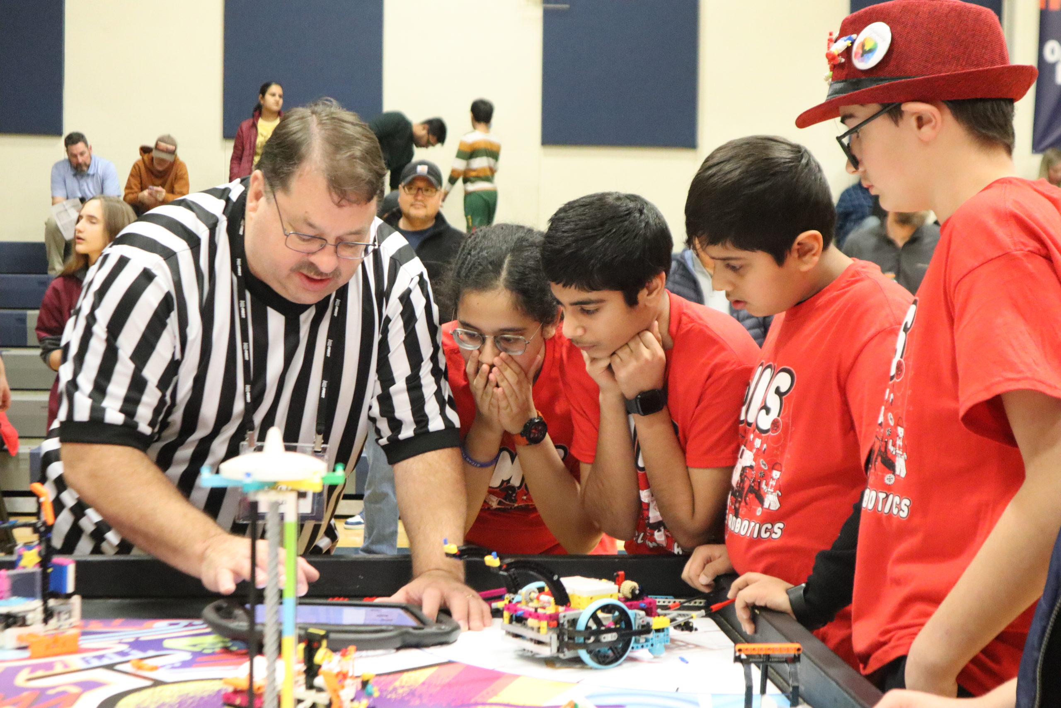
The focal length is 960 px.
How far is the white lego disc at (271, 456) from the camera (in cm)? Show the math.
Edge pixels: (219, 466), (326, 465)
Actual size ≈ 8.8 cm
Size in the image = √((326 - 219)² + (466 - 465)²) = 107 px
Depth = focal length · actual size / size in the image = 960 · 8.8 / 107 = 79.0 cm
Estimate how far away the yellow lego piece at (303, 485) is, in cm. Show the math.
Edge pixels: (278, 486), (323, 481)
Actual size ≈ 3.7 cm
Size in the image = √((323 - 278)² + (486 - 481)²) = 45 px
Depth = focal length · actual size / size in the image = 960 · 3.7 / 45 = 78.9 cm
